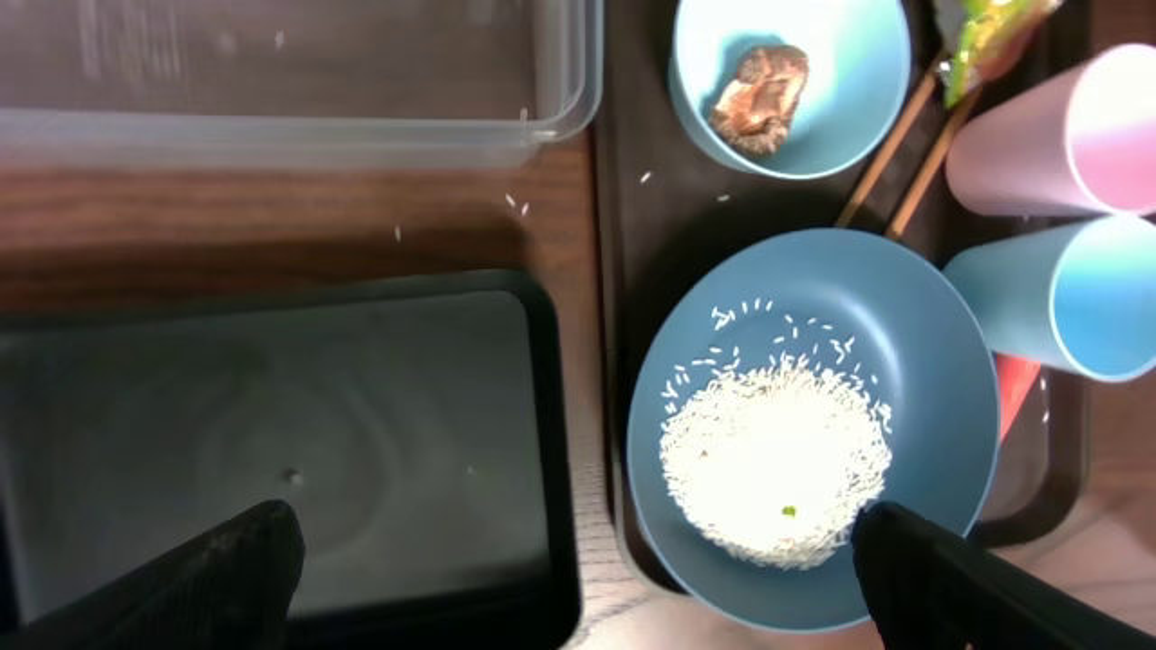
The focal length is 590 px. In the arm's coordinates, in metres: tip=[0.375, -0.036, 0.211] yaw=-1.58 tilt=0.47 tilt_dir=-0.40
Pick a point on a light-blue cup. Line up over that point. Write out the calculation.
Light-blue cup: at (1081, 309)
Spot straight below the gripper: (500, 381)
Gap right in the picture: about 0.289 m
Gap up in the picture: about 0.041 m
Picture right, in the arm's axes = (cos(yaw), sin(yaw)) = (cos(-1.58), sin(-1.58)) = (-0.009, -1.000)
Picture up, in the arm's axes = (-sin(yaw), cos(yaw)) = (1.000, -0.009)
Move = gap right * picture right + gap up * picture up = 0.289 * (-0.009, -1.000) + 0.041 * (1.000, -0.009) = (0.038, -0.289) m
Goal = tip + move = (0.375, -0.036) + (0.038, -0.289) = (0.413, -0.325) m
Length of the move = sqrt(0.038^2 + (-0.289)^2) = 0.291 m
Lined up before the move (within 0.02 m)? 0.291 >= 0.02, so no
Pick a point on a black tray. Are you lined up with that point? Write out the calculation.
Black tray: at (351, 399)
Spot straight below the gripper: (500, 381)
Gap right in the picture: about -0.074 m
Gap up in the picture: about -0.010 m
Picture right, in the arm's axes = (cos(yaw), sin(yaw)) = (cos(-1.58), sin(-1.58)) = (-0.009, -1.000)
Picture up, in the arm's axes = (-sin(yaw), cos(yaw)) = (1.000, -0.009)
Move = gap right * picture right + gap up * picture up = -0.074 * (-0.009, -1.000) + (-0.010) * (1.000, -0.009) = (-0.009, 0.074) m
Goal = tip + move = (0.375, -0.036) + (-0.009, 0.074) = (0.366, 0.038) m
Length of the move = sqrt((-0.009)^2 + 0.074^2) = 0.075 m
Lined up (within 0.02 m)? 0.075 >= 0.02, so no
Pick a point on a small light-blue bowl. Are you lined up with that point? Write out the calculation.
Small light-blue bowl: at (849, 33)
Spot straight below the gripper: (500, 381)
Gap right in the picture: about 0.175 m
Gap up in the picture: about 0.183 m
Picture right, in the arm's axes = (cos(yaw), sin(yaw)) = (cos(-1.58), sin(-1.58)) = (-0.009, -1.000)
Picture up, in the arm's axes = (-sin(yaw), cos(yaw)) = (1.000, -0.009)
Move = gap right * picture right + gap up * picture up = 0.175 * (-0.009, -1.000) + 0.183 * (1.000, -0.009) = (0.181, -0.177) m
Goal = tip + move = (0.375, -0.036) + (0.181, -0.177) = (0.556, -0.213) m
Length of the move = sqrt(0.181^2 + (-0.177)^2) = 0.253 m
Lined up (within 0.02 m)? 0.253 >= 0.02, so no
